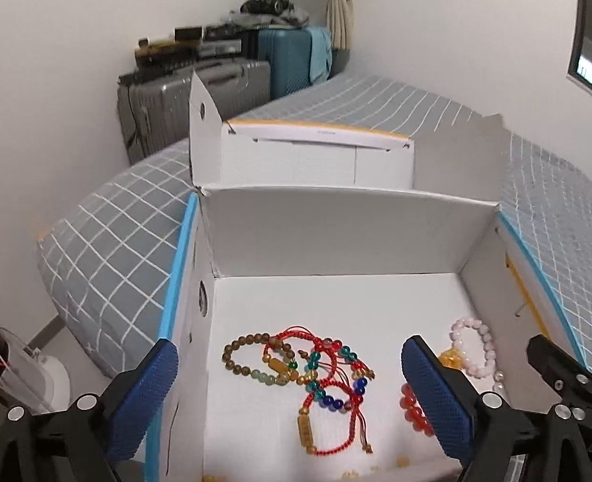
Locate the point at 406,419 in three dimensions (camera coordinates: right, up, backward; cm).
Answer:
(10.4, -16.2, -21.8)

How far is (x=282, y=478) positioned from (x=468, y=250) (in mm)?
331

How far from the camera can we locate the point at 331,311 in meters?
0.303

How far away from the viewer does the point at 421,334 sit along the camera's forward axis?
28.7 cm

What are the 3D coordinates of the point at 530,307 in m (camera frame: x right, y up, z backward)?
(0.245, -0.062, -0.223)

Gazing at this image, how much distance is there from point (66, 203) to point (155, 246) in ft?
2.037

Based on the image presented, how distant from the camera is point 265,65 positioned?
0.823 m

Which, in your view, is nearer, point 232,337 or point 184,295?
point 184,295

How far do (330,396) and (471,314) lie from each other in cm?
21.6

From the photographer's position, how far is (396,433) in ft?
0.684

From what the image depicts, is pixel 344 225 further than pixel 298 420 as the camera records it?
Yes

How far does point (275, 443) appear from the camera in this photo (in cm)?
20.0

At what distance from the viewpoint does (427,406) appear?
81mm

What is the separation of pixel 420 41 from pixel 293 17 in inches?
21.04

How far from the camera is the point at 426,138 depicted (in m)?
0.453

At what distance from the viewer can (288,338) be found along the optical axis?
27.3 cm
